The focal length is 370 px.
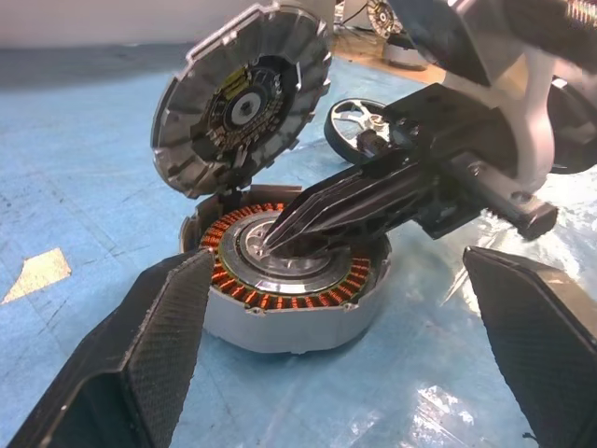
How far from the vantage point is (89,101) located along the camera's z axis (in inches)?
13.94

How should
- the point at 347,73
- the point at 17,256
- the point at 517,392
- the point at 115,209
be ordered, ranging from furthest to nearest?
the point at 347,73, the point at 115,209, the point at 17,256, the point at 517,392

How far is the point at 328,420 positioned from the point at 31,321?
126 millimetres

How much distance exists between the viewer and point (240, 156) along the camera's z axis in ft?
0.57

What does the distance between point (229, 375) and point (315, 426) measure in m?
0.04

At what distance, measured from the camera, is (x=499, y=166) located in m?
0.14

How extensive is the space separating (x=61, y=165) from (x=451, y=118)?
9.75 inches

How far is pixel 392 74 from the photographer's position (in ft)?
2.07

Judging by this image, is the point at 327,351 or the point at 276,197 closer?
the point at 327,351

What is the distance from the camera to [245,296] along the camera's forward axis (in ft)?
0.46

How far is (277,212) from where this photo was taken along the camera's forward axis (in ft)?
0.61

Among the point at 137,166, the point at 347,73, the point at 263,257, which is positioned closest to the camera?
the point at 263,257

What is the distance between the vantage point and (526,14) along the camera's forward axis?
10.8cm

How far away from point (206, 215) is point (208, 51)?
80 mm

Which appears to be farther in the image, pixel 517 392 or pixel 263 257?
pixel 263 257

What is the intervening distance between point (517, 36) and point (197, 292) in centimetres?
12.5

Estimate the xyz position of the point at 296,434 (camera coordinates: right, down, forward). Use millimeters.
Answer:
(-1, 72, 126)

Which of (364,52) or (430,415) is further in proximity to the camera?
(364,52)

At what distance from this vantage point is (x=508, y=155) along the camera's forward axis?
0.14 metres

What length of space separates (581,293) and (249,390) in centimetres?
11.0

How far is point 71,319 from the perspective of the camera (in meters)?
0.15

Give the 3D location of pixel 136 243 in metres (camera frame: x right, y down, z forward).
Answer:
(-0.087, 0.010, 0.196)

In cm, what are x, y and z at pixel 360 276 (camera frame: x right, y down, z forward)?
(2.6, 2.2, 15.7)
